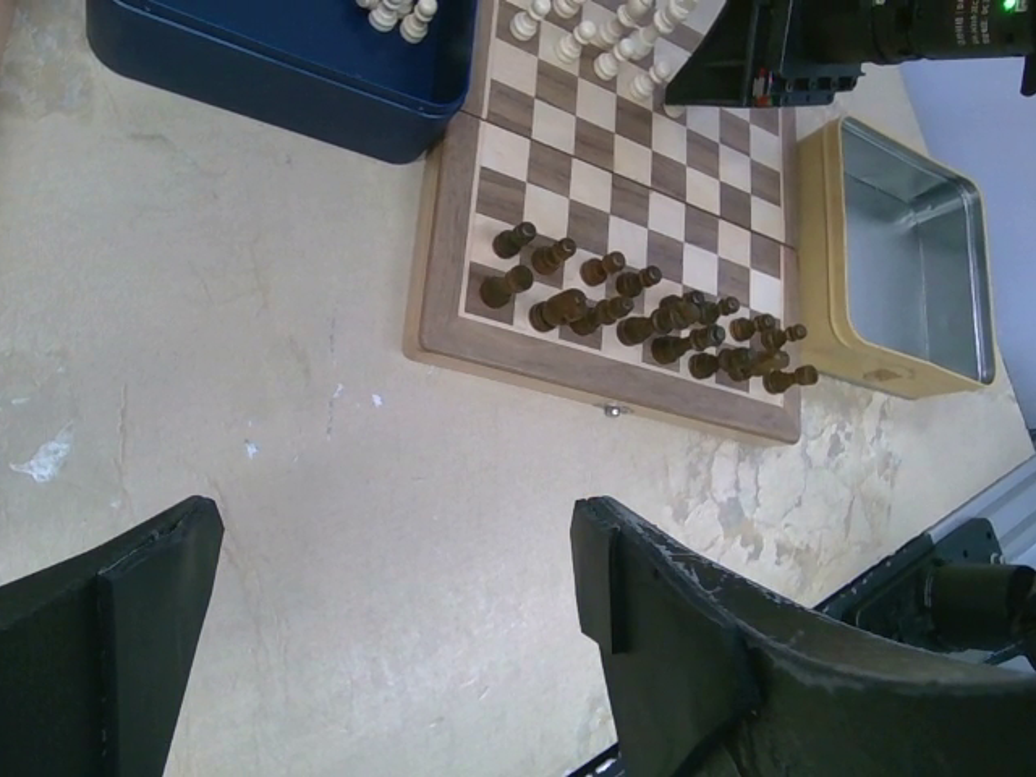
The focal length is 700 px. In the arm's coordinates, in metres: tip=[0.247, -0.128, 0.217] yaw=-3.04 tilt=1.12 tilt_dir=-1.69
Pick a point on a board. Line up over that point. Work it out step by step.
Board: at (666, 190)
Where the gripper would land: (240, 542)
Error right in the image ≈ 0.254 m
Error up in the image ≈ 0.229 m
Image right, in the arm's axes = (cos(yaw), sin(yaw)) = (cos(-3.04), sin(-3.04)) = (-0.995, -0.101)
Image up, in the arm's axes = (-sin(yaw), cos(yaw)) = (0.101, -0.995)
Move = error right · image right + error up · image up = 0.254 · (-0.995, -0.101) + 0.229 · (0.101, -0.995) = (-0.230, -0.254) m
New position = tip + move = (0.247, -0.128) + (-0.230, -0.254) = (0.017, -0.382) m
Distance to move = √((-0.230)² + (-0.254)²) = 0.343 m
Already lined up (within 0.02 m)? 0.343 ≥ 0.02, so no
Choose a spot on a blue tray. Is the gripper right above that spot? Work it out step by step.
Blue tray: at (295, 65)
Where the gripper would land: (240, 542)
Error right in the image ≈ 0.000 m
Error up in the image ≈ 0.217 m
Image right, in the arm's axes = (cos(yaw), sin(yaw)) = (cos(-3.04), sin(-3.04)) = (-0.995, -0.101)
Image up, in the arm's axes = (-sin(yaw), cos(yaw)) = (0.101, -0.995)
Move = error right · image right + error up · image up = 0.000 · (-0.995, -0.101) + 0.217 · (0.101, -0.995) = (0.022, -0.216) m
New position = tip + move = (0.247, -0.128) + (0.022, -0.216) = (0.269, -0.344) m
Distance to move = √(0.022² + (-0.216)²) = 0.217 m
Lined up (within 0.02 m)? 0.217 ≥ 0.02, so no
